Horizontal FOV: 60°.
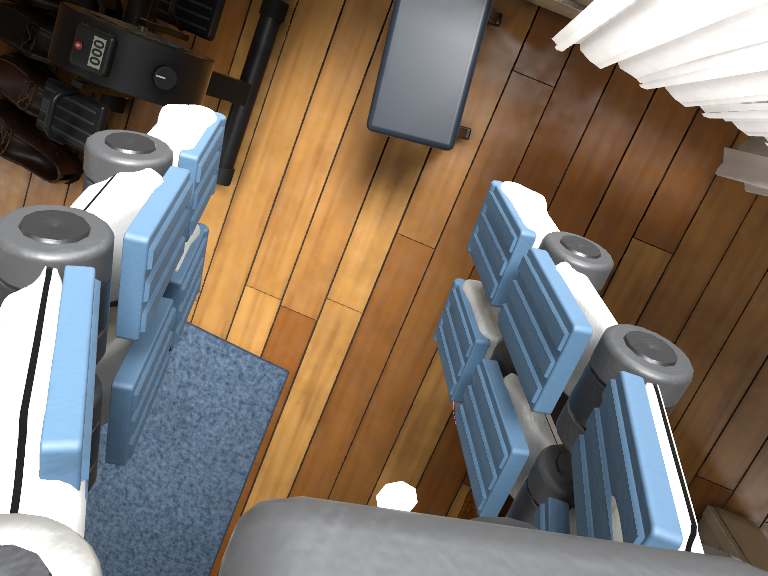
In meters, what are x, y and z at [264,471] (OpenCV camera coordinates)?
(-0.312, 0.480, 1.740)

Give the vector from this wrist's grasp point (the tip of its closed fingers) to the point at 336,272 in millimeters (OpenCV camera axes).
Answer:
(-104, -34, 1443)

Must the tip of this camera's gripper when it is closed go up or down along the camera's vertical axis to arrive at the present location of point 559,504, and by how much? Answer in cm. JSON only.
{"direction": "down", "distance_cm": 4.0}

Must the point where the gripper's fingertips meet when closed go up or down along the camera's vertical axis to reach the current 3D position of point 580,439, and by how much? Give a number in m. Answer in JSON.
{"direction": "down", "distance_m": 0.027}

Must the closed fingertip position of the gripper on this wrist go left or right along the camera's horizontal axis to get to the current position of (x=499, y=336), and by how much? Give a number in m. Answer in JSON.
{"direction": "right", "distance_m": 0.036}

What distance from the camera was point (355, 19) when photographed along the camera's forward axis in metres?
1.448

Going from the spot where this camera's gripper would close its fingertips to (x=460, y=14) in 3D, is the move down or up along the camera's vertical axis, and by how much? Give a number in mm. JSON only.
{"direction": "up", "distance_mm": 421}

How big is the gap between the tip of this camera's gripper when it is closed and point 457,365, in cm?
3.5

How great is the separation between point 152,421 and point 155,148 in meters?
1.761

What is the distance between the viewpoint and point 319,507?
1.30 inches

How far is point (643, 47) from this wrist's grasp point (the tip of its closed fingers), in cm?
69.4

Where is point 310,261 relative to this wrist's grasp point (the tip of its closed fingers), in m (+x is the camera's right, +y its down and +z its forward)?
(-0.166, -0.060, 1.440)

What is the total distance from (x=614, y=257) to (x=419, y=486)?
0.742 m

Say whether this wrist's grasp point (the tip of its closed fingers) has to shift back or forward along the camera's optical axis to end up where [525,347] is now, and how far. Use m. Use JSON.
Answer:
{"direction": "back", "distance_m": 0.025}

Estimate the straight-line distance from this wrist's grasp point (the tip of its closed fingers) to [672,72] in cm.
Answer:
79.3

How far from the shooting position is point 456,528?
0.034 m

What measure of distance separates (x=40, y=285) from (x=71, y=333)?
11 millimetres

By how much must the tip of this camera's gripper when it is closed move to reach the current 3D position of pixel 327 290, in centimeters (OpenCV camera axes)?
(-12.6, 0.9, 145.2)

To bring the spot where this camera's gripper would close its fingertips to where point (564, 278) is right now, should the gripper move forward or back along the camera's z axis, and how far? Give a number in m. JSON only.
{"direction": "back", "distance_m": 0.027}

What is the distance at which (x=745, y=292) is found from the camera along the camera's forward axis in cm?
147.7
